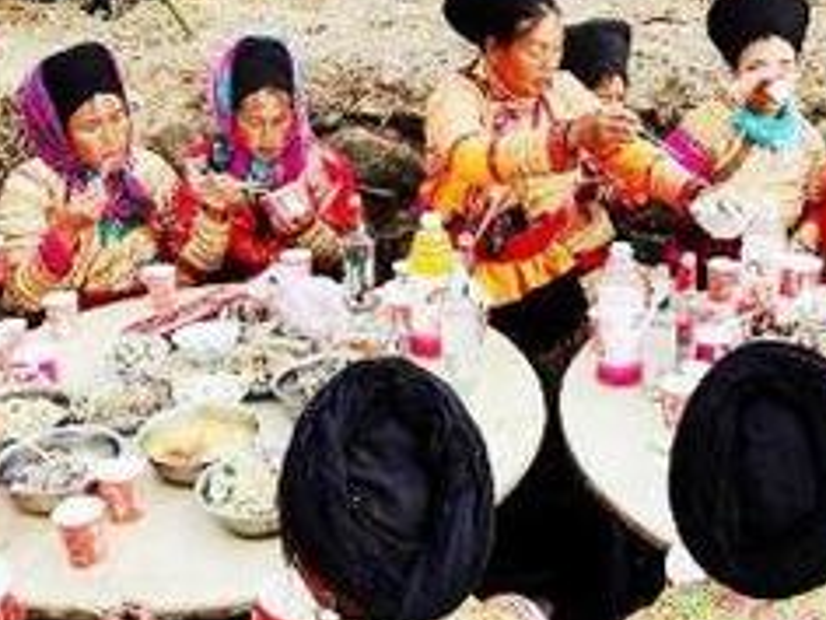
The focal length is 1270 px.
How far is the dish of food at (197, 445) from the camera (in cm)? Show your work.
Edge pixels: (157, 476), (251, 407)
True span ≈ 26.8 cm
Span in the image = √((251 - 157)² + (476 - 407)²) = 117 px
Distance from the camera = focal length · true span / span in the image = 1270 · 26.8 / 117 = 290.9 cm
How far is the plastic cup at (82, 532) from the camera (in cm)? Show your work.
Edge pixels: (81, 494), (81, 569)
True span ≈ 15.3 cm
Span in the image = 569 - 494 = 75 px
Distance from the camera = focal length · true span / span in the image = 1270 · 15.3 / 75 = 259.1 cm
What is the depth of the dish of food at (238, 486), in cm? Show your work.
Edge pixels: (250, 444), (249, 539)
True span ≈ 20.2 cm
Span in the image = √((250 - 249)² + (539 - 444)²) = 95 px
Distance from the camera = focal length · true span / span in the image = 1270 · 20.2 / 95 = 270.0 cm
